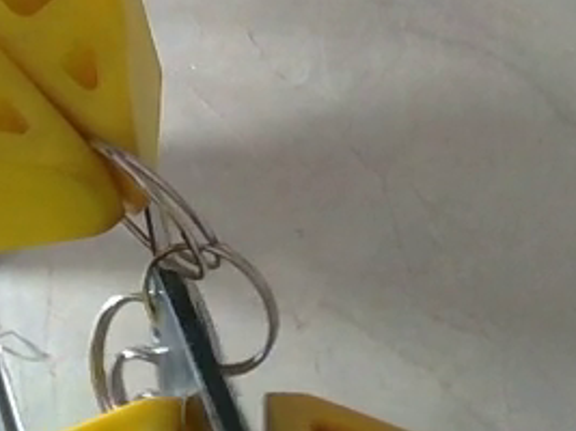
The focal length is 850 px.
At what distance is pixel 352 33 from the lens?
0.550 meters

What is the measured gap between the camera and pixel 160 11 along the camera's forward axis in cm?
56.0

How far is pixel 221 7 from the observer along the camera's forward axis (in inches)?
22.14

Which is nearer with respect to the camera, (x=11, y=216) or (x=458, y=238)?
(x=11, y=216)

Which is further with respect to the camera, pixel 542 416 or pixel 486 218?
pixel 486 218

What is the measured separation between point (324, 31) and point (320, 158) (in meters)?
0.099

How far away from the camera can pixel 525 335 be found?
45.3 centimetres

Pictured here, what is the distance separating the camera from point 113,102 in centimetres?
10.1

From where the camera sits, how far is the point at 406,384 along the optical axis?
1.441 feet

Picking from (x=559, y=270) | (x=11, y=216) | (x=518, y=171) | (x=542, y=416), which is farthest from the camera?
(x=518, y=171)

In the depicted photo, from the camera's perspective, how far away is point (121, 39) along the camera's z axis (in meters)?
0.104

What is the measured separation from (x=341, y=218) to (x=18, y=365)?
7.54 inches

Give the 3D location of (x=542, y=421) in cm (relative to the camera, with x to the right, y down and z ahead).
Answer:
(12.1, 9.8, 43.2)

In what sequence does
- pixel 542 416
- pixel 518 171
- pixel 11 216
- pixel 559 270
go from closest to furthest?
pixel 11 216 → pixel 542 416 → pixel 559 270 → pixel 518 171

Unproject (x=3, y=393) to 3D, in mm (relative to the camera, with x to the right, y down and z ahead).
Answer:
(-146, 90, 432)

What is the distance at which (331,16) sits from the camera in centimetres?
55.8

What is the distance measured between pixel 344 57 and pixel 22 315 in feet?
0.829

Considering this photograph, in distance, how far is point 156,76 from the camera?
4.37 inches

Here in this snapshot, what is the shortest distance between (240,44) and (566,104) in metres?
0.204

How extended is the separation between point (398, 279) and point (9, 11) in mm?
382

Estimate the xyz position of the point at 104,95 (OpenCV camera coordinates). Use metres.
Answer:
(-0.022, -0.015, 0.101)

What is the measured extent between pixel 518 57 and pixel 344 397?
0.248 m

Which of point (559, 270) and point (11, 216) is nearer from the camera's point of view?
point (11, 216)
